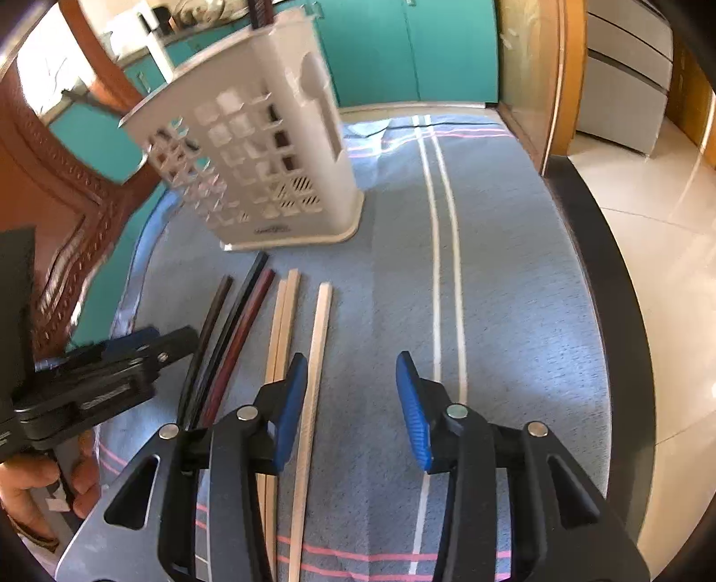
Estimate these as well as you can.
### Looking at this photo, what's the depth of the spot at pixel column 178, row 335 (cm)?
15.5

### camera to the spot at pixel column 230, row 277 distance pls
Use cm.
21.9

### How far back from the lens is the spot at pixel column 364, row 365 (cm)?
15.5

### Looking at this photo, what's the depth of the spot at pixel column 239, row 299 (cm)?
20.1

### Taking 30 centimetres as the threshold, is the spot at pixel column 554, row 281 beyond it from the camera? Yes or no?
No

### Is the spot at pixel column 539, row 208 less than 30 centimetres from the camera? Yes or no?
Yes

